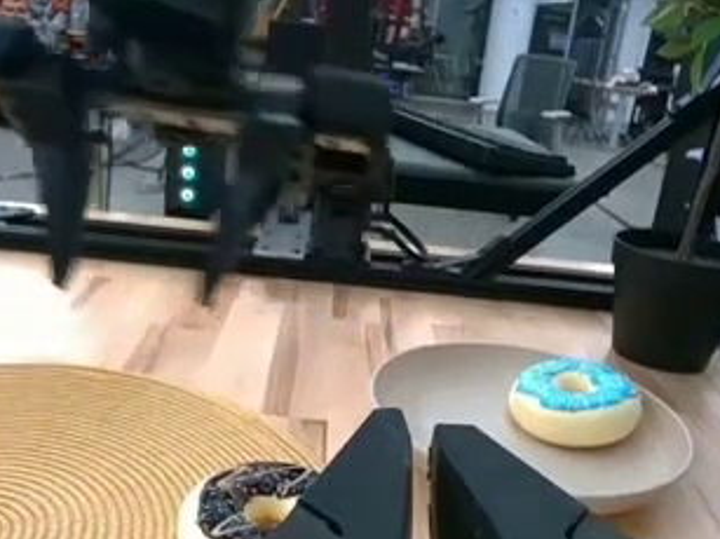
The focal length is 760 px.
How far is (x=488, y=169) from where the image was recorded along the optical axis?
1146 millimetres

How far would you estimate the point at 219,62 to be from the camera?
0.300 metres

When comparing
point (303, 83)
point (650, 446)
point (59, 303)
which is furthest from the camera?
point (59, 303)

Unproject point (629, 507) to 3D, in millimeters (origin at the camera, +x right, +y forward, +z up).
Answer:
(160, 441, -141)

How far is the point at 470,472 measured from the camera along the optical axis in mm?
83

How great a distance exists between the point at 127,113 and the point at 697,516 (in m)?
0.408

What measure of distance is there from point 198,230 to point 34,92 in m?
0.662

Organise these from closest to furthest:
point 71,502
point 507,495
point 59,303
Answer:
point 507,495
point 71,502
point 59,303

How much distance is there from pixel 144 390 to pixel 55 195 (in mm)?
250

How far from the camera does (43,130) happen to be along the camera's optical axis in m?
0.299

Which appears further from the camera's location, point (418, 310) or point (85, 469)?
point (418, 310)

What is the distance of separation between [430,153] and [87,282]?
0.586m

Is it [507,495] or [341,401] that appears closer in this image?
[507,495]

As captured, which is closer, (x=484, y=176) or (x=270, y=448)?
(x=270, y=448)

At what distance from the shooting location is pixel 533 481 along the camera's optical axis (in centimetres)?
8.1

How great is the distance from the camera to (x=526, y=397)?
507 mm

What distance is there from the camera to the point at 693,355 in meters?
0.704

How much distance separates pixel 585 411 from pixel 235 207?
0.284 meters

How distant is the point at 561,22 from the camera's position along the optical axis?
4.633 meters

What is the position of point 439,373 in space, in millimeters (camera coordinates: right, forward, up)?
(61, 584, -81)

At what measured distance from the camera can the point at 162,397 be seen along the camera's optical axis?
0.519m

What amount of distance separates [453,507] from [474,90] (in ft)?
15.644

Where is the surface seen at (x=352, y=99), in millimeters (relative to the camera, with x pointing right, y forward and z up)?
(-3, 314, 69)
